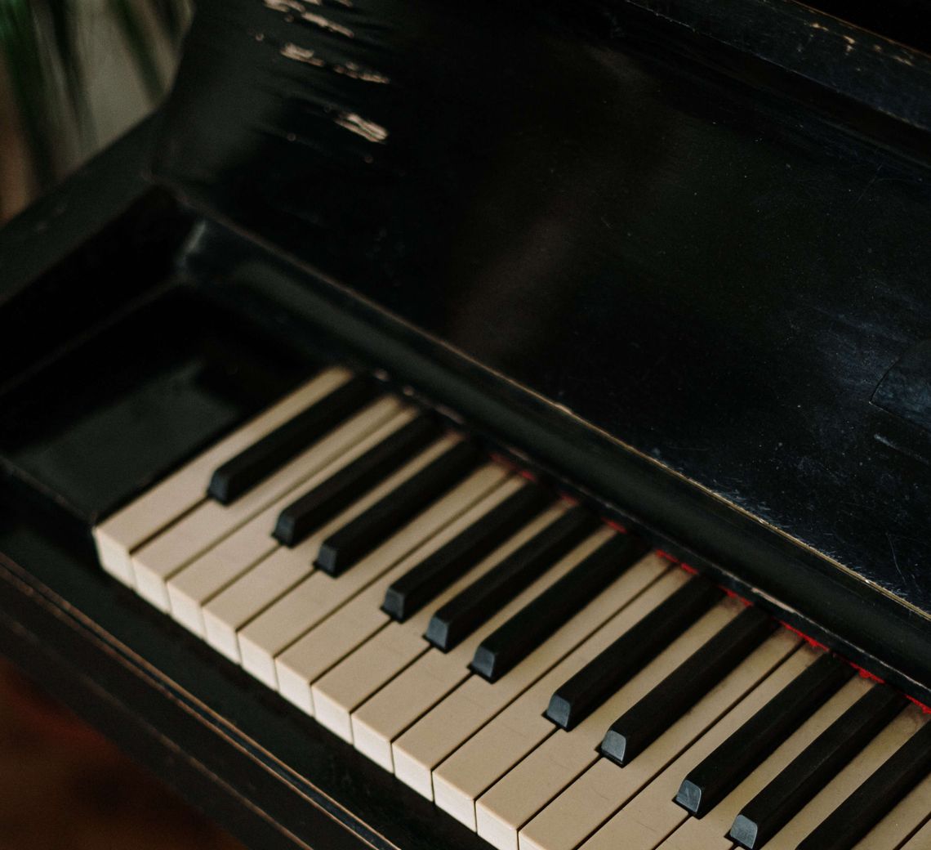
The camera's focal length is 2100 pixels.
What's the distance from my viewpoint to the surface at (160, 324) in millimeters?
about 990 millimeters

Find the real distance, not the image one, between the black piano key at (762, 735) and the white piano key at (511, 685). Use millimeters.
about 99 millimeters

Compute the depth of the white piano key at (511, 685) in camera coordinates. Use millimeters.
about 810 millimeters

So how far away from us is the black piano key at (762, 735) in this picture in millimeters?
about 778 millimeters

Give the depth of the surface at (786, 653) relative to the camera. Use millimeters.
about 816 millimeters

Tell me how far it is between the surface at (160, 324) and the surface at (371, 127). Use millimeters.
about 174 millimeters

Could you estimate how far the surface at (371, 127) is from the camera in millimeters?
about 874 millimeters

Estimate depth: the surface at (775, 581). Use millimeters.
about 814 millimeters

